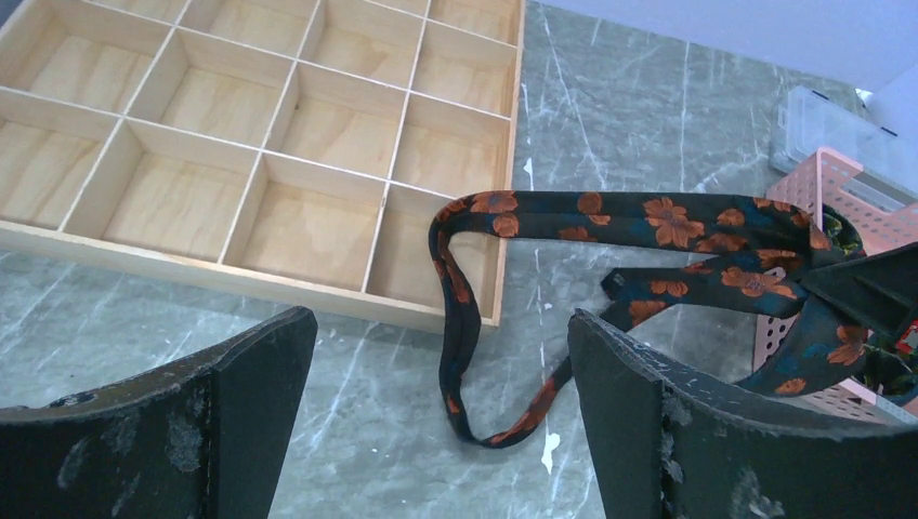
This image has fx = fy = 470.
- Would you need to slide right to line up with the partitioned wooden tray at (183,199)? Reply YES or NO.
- NO.
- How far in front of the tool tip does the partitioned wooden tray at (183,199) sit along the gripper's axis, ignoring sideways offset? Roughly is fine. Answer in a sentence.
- Along the tool axis, the partitioned wooden tray at (183,199) sits beyond the tool tip by 22 centimetres.
